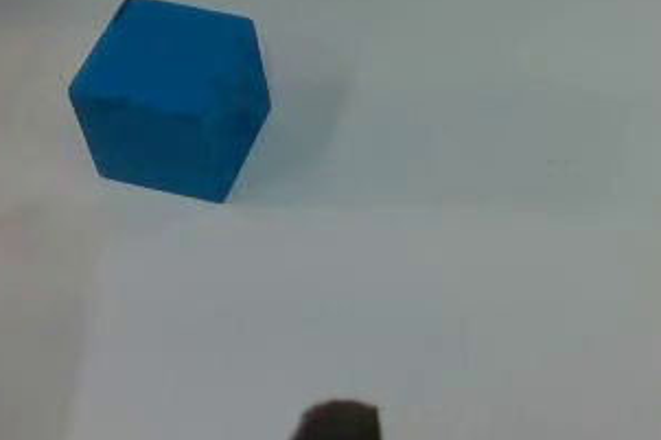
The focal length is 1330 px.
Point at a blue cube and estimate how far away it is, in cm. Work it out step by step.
Location: (171, 97)
Endpoints: (74, 75), (266, 118)
Size in the image = sqrt((266 - 74)^2 + (118 - 75)^2) = 197 px
Real size ≈ 7.3 cm
Distance from the camera = focal length * real size / size in the image = 1330 * 7.3 / 197 = 49.3 cm
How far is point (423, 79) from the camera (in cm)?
51.4
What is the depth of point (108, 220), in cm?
47.6
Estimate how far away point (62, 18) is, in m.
0.544
